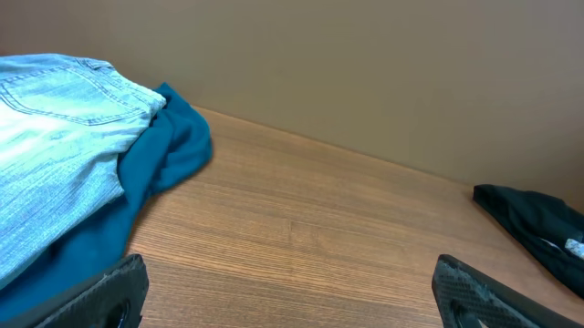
Operator: For the spot at (48, 141) and the spot at (422, 102), which is farther from the camera? Answer in a sentence.
Robot: I'd go with the spot at (422, 102).
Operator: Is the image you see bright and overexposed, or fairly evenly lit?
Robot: Fairly evenly lit
Operator: Between the shorts at (46, 156) and the spot at (189, 178), what's closest to the camera? Answer in a sentence.
Robot: That would be the shorts at (46, 156).
Operator: Give me the depth of the spot at (93, 198). (in centimeters) Tell me briefly.
Robot: Around 26.4 centimeters.
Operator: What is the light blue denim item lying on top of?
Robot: The light blue denim item is lying on top of a dark teal cloth.
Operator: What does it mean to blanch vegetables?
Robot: Boil briefly, then cool in ice water
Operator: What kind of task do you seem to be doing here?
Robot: Handling or sorting clothes
Operator: Work out which of the spot at (561, 229) and the spot at (70, 203) is closer to the camera. Tell me briefly.
Robot: The spot at (70, 203), it seems.
